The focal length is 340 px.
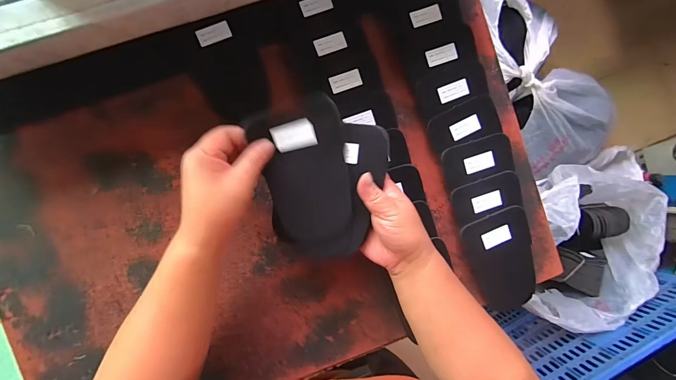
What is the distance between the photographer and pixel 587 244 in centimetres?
101.7

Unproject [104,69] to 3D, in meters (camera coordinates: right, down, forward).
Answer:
(-0.279, -0.144, 0.411)

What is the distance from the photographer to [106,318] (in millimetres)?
426

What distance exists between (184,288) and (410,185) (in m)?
0.290

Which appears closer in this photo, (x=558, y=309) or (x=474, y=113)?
(x=474, y=113)

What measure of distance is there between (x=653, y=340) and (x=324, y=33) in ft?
3.216

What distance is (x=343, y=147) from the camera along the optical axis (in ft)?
1.175

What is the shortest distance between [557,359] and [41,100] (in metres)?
1.140

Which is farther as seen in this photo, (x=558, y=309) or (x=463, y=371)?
(x=558, y=309)

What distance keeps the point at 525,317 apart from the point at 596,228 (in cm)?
33.2

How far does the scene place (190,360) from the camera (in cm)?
33.4

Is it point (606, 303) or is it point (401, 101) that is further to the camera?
point (606, 303)

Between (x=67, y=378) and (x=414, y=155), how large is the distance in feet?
1.712

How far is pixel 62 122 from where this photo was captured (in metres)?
0.422

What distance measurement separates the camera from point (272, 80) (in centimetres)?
44.1

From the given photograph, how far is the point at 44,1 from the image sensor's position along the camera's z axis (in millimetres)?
296

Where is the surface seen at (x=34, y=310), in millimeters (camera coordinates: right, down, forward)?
(-370, 146, 418)

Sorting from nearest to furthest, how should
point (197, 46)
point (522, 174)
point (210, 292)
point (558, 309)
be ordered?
point (210, 292)
point (197, 46)
point (522, 174)
point (558, 309)

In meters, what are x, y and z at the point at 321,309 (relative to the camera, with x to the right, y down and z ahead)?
(-0.023, 0.159, 0.458)

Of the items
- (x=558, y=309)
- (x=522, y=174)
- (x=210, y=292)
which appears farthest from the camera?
(x=558, y=309)

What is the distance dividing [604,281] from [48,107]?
127.1 cm

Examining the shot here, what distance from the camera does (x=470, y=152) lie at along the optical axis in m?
0.465

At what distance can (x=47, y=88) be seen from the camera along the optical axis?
40.4cm
